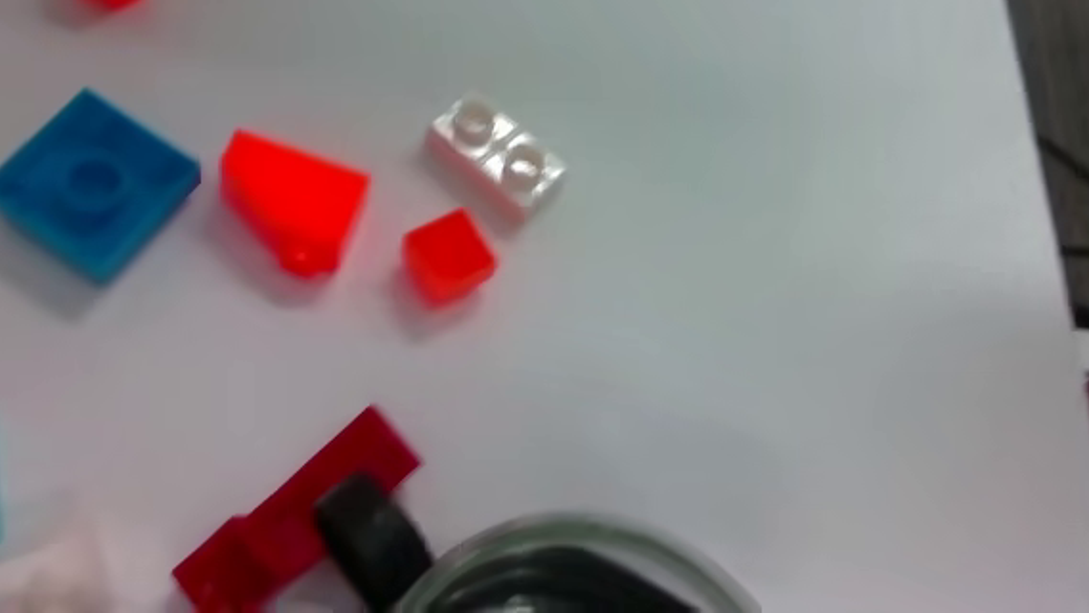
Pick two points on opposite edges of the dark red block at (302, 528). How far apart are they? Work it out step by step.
Actual span ≈ 1.5 cm
Endpoints: (274, 494), (325, 557)
Apparent span = sqrt((325 - 274)^2 + (557 - 494)^2) = 81 px
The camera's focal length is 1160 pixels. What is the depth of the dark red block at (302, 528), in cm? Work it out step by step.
Distance = focal length * actual span / apparent span = 1160 * 1.5 / 81 = 21.5 cm
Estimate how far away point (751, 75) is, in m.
0.30
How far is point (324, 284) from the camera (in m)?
0.26
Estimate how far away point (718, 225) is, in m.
0.28
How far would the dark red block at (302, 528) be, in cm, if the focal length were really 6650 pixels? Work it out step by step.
Distance = focal length * actual span / apparent span = 6650 * 1.5 / 81 = 123.1 cm
